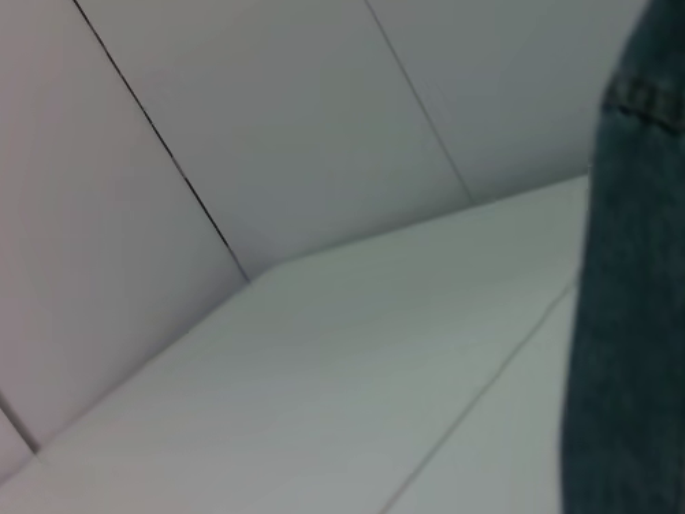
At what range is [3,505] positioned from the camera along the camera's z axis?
0.793 m

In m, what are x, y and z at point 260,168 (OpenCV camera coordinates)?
(-0.105, -0.113, 1.070)

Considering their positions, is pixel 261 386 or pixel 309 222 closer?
pixel 261 386

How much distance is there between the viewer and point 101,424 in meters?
0.868

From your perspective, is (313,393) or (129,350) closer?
(313,393)

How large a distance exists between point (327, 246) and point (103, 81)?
1.212 feet

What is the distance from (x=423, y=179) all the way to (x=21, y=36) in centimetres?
53.1

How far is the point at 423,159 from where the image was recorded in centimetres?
92.2

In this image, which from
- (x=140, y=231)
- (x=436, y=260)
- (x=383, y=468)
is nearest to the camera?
(x=383, y=468)

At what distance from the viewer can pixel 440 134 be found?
2.926ft

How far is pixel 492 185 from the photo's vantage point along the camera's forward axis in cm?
88.3

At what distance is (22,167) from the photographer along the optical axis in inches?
38.95

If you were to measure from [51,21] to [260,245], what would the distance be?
1.283ft

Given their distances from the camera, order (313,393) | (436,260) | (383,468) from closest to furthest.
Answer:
(383,468) → (313,393) → (436,260)

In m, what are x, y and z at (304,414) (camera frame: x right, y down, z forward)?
(-0.028, 0.115, 0.600)

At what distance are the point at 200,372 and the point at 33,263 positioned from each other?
0.880 feet

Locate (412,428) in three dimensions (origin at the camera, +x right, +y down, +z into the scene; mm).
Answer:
(41, 102, 494)

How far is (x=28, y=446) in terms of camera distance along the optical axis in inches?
35.31

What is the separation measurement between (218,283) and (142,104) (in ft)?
0.866

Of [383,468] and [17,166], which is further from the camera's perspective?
[17,166]

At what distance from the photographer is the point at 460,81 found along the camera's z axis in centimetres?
84.7

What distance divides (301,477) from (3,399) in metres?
0.522

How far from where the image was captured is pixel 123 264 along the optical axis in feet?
3.444
